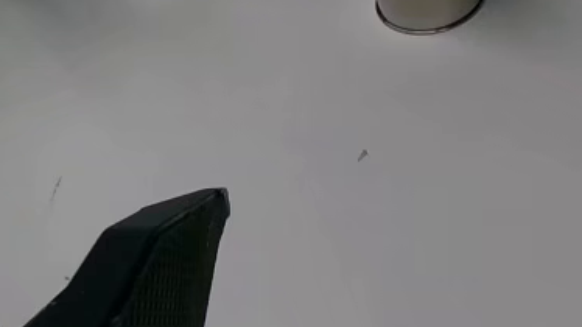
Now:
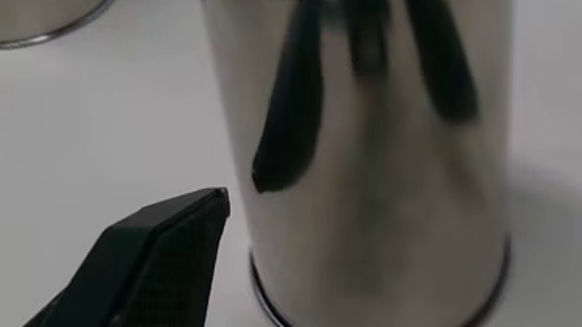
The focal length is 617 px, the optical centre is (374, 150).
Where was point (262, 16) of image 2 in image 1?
out of view
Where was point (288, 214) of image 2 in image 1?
out of view
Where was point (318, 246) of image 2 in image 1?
out of view
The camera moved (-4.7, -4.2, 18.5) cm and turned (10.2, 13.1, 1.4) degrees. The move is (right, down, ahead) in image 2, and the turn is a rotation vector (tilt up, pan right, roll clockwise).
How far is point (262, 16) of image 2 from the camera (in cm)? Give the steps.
Match in image 1: out of view, so can't triangulate
Depth: about 8.4 cm
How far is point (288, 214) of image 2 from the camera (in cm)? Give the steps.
Match in image 1: out of view, so can't triangulate
Depth: about 10.5 cm
